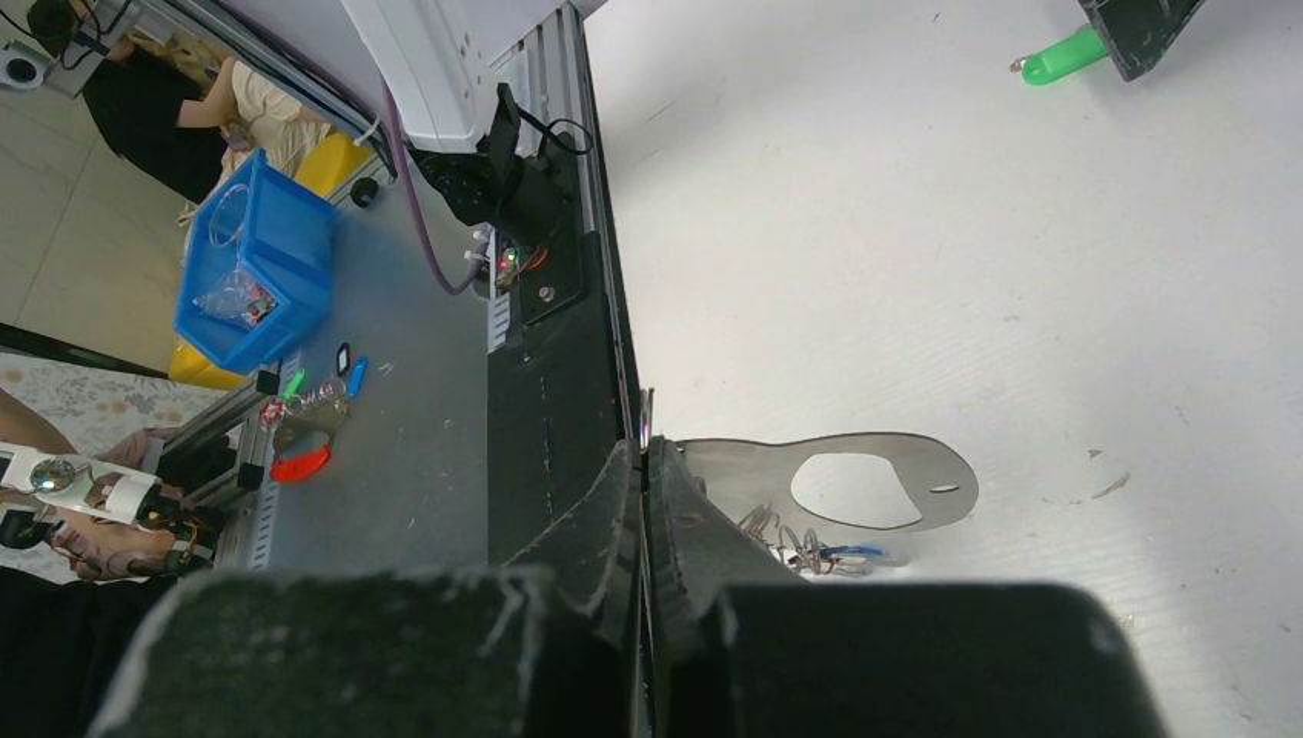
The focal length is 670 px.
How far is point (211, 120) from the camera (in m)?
2.15
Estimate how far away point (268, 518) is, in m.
0.71
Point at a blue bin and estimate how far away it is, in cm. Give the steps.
Location: (269, 223)
Edge pixels: (193, 345), (318, 195)
Span in the image = √((318 − 193)² + (345 − 195)²) = 195 px
Physical span ≈ 24.3 cm
Distance = focal length × physical span / span in the image = 670 × 24.3 / 195 = 83.5 cm
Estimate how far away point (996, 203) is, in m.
0.36
